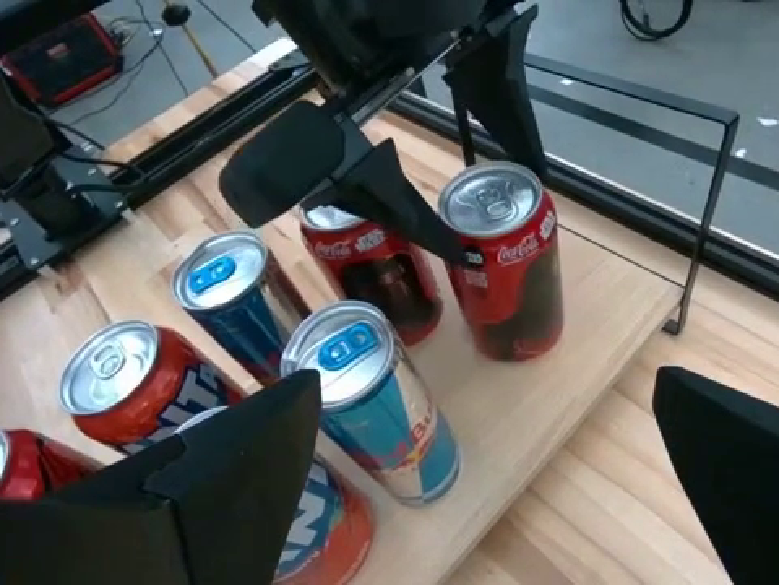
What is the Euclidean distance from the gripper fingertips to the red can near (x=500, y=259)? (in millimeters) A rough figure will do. 164
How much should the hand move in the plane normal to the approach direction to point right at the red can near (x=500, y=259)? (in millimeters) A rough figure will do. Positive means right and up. (19, -20)
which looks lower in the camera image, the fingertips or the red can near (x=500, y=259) the fingertips
